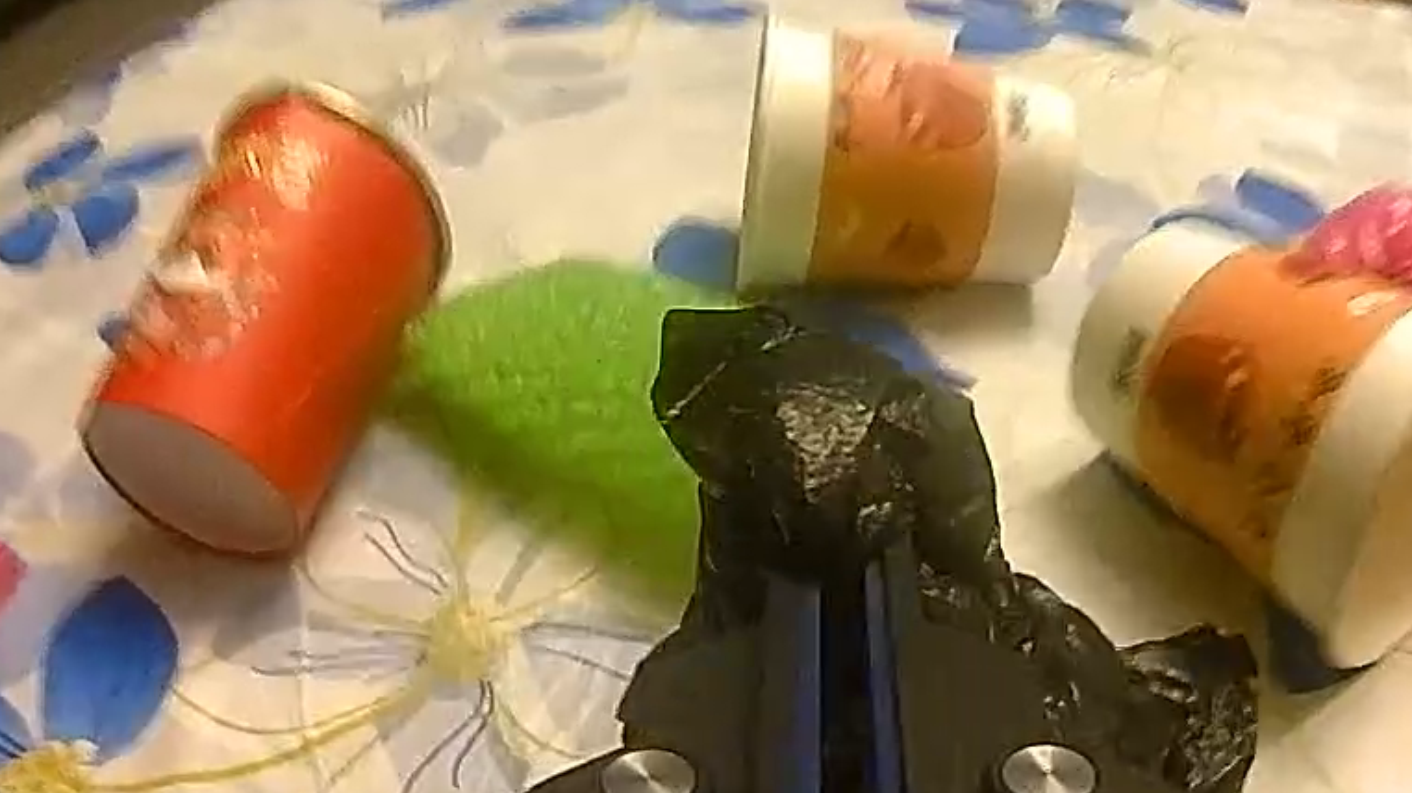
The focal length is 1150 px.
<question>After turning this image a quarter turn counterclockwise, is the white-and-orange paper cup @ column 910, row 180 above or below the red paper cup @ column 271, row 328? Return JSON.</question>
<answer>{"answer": "above"}</answer>
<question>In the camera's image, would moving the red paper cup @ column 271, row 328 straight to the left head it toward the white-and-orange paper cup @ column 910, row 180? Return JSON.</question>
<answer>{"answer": "no"}</answer>
